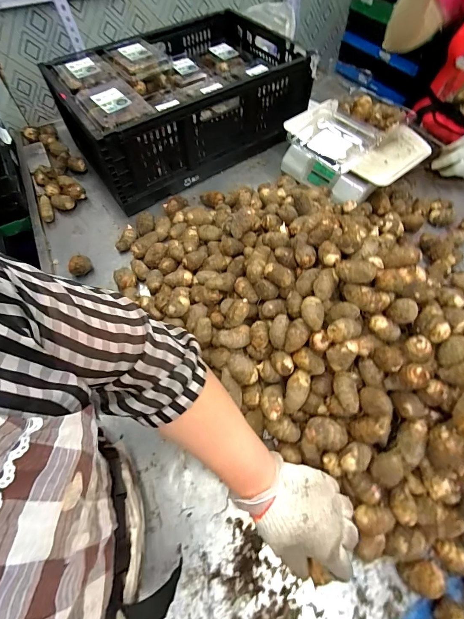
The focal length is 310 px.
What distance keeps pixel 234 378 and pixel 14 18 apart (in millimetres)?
1042

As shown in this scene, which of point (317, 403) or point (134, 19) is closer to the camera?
point (317, 403)

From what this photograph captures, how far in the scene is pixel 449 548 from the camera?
18.59 inches

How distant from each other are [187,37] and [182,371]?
1.006 meters

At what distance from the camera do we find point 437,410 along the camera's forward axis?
1.553ft

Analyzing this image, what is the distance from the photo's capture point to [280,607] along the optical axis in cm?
47.3

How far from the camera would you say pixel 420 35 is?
0.666 metres

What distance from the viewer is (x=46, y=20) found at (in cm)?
70.9

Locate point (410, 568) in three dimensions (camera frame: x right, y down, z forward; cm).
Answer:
(22.2, 31.1, 46.6)

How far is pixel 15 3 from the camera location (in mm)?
653

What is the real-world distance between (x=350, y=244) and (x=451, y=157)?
47.0 cm

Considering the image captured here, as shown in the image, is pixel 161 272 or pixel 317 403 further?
pixel 161 272

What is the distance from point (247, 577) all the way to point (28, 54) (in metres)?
1.250

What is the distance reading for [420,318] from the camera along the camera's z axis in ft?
1.523

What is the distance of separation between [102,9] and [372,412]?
116.6 cm

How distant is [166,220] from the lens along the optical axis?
2.321 ft

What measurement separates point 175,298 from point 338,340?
11.35 inches

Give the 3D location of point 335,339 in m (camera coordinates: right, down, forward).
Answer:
(0.146, 0.034, 0.464)

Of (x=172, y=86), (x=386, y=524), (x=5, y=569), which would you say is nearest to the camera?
(x=5, y=569)

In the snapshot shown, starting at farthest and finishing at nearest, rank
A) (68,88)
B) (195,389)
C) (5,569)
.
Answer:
(68,88)
(195,389)
(5,569)

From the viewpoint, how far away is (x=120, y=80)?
65.7 centimetres

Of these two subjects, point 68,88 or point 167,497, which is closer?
point 167,497

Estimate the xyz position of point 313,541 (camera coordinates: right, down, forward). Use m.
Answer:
(0.088, 0.243, 0.398)
